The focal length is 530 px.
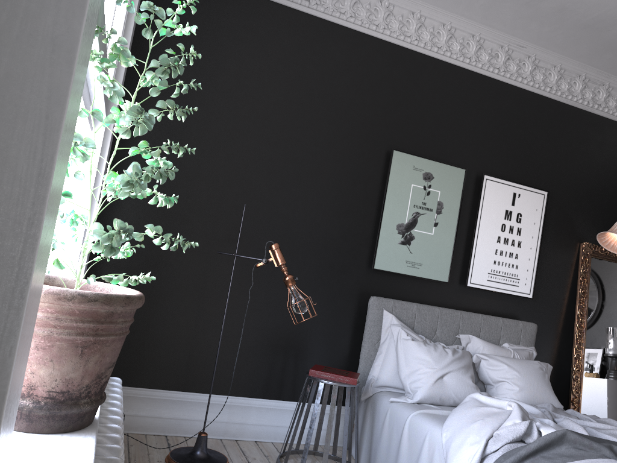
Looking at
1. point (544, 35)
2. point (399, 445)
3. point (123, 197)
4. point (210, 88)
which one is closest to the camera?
point (123, 197)

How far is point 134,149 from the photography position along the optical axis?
137cm

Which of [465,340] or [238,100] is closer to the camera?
[238,100]

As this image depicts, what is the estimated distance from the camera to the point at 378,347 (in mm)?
4489

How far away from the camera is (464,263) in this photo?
4.98 metres

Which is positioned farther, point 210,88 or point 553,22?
point 553,22

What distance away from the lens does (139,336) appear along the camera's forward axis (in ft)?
13.2

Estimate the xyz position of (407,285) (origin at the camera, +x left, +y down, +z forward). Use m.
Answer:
(-0.89, 0.39, 4.77)

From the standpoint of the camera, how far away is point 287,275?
3.61 m

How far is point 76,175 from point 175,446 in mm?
3010

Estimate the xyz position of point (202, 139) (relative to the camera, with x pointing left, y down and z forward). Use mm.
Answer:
(829, -799, 4164)

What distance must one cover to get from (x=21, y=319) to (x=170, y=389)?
11.2 feet

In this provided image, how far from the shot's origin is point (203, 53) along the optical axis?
4169 millimetres

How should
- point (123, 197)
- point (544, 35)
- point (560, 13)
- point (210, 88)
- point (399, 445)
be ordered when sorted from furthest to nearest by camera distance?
point (544, 35)
point (560, 13)
point (210, 88)
point (399, 445)
point (123, 197)

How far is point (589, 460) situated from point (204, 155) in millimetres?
3204

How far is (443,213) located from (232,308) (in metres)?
2.07

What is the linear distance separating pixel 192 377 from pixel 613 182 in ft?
15.3

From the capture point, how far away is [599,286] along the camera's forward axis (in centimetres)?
545

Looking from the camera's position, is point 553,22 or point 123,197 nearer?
point 123,197

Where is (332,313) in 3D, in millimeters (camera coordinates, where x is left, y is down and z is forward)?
(-207, 608, 4537)

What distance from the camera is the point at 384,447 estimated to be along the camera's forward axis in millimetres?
3887

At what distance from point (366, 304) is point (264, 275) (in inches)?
37.1

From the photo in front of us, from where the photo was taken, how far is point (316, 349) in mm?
4483
